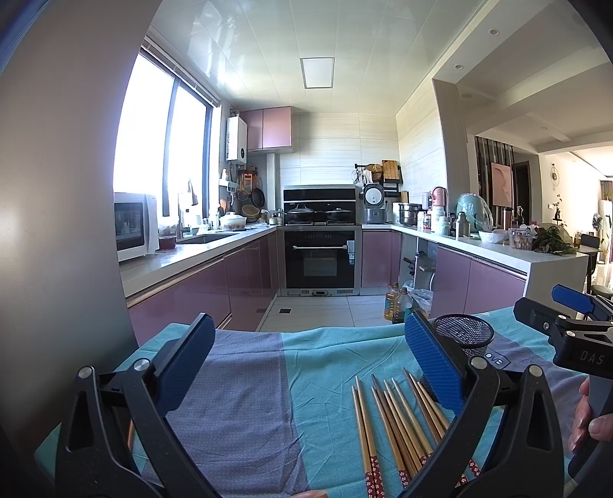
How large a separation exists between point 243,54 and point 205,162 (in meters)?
1.151

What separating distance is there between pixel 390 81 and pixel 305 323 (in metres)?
2.363

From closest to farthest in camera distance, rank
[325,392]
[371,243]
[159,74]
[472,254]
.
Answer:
[325,392], [472,254], [159,74], [371,243]

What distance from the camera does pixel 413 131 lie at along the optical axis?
2114mm

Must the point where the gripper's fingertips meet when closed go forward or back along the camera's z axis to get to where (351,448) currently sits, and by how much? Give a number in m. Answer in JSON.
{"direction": "forward", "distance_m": 0.035}

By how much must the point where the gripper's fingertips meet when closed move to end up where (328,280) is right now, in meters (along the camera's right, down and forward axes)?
(0.205, 0.307, 2.332)

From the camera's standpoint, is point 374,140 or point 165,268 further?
point 374,140

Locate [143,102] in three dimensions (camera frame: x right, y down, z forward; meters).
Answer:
(-1.105, -0.979, 1.063)

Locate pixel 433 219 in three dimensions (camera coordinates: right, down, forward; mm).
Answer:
(996, -225, 1692)

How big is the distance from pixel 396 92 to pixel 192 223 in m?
2.308

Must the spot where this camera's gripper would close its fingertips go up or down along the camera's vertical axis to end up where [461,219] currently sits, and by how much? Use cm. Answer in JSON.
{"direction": "up", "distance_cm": 20.8}

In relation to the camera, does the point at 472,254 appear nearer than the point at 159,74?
Yes

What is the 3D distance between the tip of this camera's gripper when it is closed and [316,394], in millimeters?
190

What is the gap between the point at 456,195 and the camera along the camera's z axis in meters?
1.594

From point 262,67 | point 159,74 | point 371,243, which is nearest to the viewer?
point 159,74

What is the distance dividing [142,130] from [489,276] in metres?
2.093

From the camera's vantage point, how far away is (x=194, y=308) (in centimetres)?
77.8

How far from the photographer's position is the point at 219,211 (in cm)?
217.3

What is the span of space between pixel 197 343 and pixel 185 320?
2.470 feet

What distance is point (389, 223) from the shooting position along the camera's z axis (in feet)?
8.035

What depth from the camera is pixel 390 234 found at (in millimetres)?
2314

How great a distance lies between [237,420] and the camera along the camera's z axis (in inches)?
7.89

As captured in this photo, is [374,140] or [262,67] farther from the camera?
[374,140]

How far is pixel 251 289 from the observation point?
160.0cm

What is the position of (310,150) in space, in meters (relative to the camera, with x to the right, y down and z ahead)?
(0.019, -1.200, 2.752)

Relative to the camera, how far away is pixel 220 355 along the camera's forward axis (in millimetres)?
322

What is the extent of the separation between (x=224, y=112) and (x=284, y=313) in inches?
85.18
